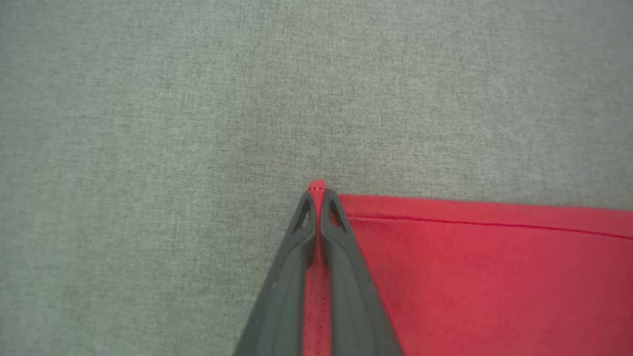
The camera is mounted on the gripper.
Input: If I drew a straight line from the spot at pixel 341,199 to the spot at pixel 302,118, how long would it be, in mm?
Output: 37 millimeters
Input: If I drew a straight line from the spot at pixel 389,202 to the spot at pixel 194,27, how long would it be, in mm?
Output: 117 millimeters
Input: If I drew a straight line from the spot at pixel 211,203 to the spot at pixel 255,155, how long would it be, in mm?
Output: 26 millimeters
